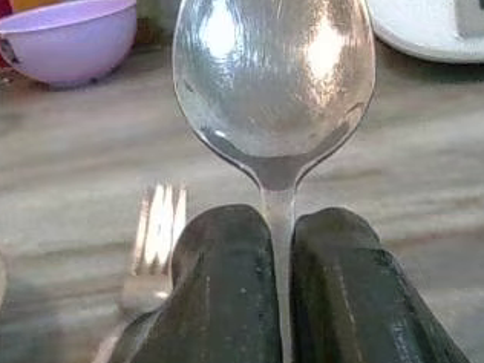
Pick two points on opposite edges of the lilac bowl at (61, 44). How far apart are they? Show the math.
True span ~ 12.2 cm
Edges: (3, 57), (135, 29)
Span in pixels = sqrt((135 - 3)**2 + (57 - 29)**2) = 135 px
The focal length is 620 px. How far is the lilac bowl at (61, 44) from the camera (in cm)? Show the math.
Depth = focal length * true span / span in pixels = 620 * 12.2 / 135 = 56.0 cm
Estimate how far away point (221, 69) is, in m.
0.120
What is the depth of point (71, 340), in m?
0.235
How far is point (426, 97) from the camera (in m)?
0.411
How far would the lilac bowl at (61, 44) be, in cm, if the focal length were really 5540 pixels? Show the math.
Depth = focal length * true span / span in pixels = 5540 * 12.2 / 135 = 500.7 cm
